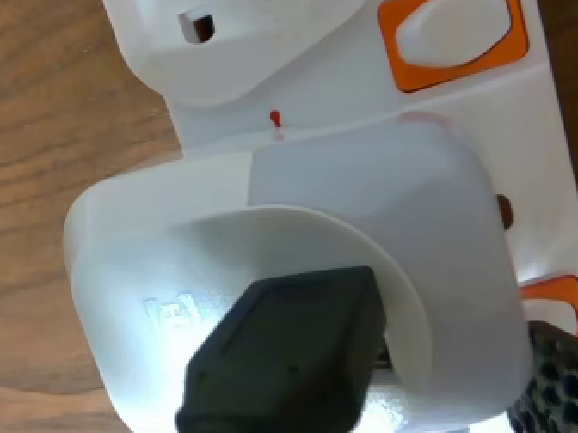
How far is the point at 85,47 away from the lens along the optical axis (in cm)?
13.3

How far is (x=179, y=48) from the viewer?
0.099 metres

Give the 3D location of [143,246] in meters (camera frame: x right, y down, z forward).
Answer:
(-0.021, 0.004, 0.080)

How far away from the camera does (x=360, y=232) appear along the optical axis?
0.070 m

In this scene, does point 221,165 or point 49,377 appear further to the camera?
point 49,377

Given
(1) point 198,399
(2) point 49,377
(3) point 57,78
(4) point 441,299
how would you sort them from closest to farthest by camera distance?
(1) point 198,399 < (4) point 441,299 < (3) point 57,78 < (2) point 49,377

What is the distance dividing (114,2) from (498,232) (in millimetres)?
75

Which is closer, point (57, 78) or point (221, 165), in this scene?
point (221, 165)

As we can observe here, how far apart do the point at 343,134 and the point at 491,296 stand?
0.028 meters

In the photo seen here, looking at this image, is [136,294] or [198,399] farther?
[136,294]

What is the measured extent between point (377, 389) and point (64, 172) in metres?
0.108

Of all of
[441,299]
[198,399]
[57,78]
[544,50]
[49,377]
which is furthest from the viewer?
[49,377]

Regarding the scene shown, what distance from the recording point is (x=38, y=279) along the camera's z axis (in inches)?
6.44

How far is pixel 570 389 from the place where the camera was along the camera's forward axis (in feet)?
0.264

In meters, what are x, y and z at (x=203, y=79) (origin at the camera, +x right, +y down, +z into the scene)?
(-0.016, -0.025, 0.101)

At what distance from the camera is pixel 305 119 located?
100mm

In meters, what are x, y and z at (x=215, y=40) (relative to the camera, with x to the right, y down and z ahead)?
(-0.013, -0.032, 0.098)

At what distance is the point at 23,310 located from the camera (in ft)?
0.558

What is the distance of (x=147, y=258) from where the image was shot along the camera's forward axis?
0.262ft

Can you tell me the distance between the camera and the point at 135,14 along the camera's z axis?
98 millimetres

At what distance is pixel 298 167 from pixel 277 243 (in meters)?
0.011
